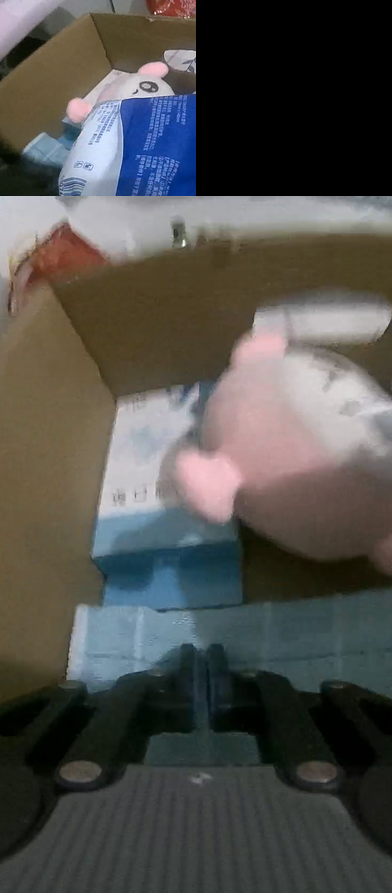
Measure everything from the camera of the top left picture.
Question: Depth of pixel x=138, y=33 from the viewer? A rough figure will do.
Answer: 31 centimeters

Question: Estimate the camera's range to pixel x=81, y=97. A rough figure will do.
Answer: 37 centimeters

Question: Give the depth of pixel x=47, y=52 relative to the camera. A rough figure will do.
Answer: 32 centimeters

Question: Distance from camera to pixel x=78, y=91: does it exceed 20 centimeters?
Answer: yes

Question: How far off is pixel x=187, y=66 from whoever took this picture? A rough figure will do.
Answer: 29 centimeters

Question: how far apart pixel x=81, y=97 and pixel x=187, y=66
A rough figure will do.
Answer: 15 centimeters

